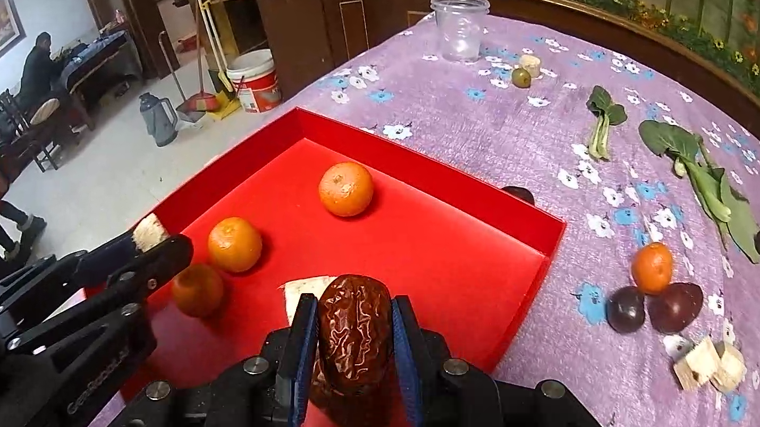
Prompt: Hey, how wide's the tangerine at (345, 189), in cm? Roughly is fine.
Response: approx. 4 cm

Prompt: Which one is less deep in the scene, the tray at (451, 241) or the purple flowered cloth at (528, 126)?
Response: the tray

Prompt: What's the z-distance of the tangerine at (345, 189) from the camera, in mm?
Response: approx. 208 mm

